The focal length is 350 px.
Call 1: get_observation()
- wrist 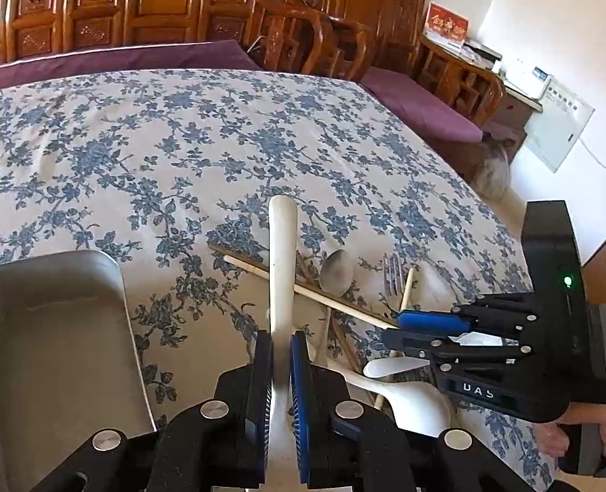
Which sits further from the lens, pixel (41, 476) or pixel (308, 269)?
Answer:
Pixel (308, 269)
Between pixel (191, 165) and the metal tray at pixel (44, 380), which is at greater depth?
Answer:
Pixel (191, 165)
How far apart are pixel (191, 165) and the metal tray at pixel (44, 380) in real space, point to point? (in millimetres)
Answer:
About 278 mm
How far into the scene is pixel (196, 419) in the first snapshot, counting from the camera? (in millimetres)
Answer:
About 74 mm
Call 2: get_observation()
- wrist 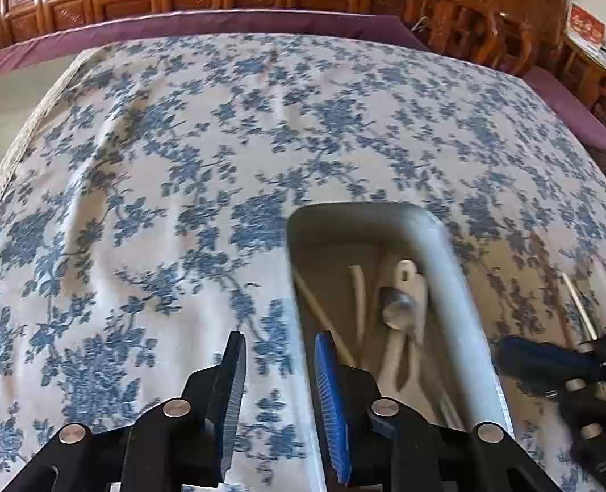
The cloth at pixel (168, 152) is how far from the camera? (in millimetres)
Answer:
About 343 mm
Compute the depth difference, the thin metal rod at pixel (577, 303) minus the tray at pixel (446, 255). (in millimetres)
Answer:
About 48 mm
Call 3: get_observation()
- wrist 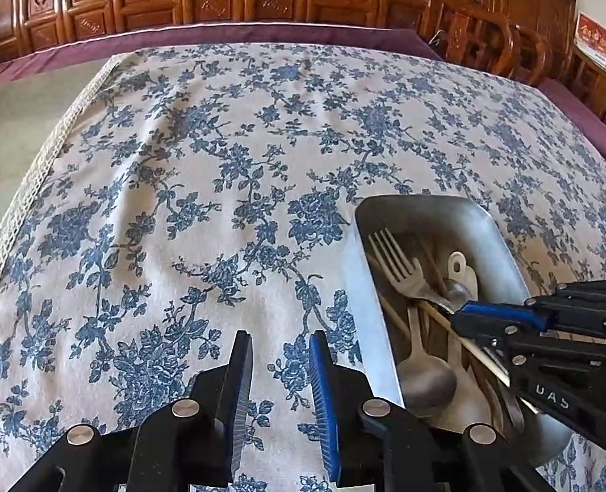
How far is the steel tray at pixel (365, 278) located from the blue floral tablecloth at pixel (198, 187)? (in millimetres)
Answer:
About 191 mm
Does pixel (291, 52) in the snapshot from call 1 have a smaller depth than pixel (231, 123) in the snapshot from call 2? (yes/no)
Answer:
No
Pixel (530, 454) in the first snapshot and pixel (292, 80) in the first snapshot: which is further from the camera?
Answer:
Pixel (292, 80) in the first snapshot
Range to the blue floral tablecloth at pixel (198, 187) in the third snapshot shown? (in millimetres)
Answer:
About 321 mm
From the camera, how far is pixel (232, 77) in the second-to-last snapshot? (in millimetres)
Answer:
About 454 mm
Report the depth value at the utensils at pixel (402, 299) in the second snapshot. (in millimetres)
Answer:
About 267 mm
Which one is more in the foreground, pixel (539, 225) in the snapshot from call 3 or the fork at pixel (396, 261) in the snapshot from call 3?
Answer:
The fork at pixel (396, 261) in the snapshot from call 3
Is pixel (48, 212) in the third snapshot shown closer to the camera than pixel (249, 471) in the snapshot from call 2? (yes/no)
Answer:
No
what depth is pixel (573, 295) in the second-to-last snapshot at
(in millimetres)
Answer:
About 300 mm
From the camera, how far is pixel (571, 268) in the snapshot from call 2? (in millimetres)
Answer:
About 328 mm
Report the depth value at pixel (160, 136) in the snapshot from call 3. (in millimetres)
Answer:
About 361 mm
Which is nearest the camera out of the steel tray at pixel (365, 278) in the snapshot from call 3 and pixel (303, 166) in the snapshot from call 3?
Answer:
The steel tray at pixel (365, 278) in the snapshot from call 3
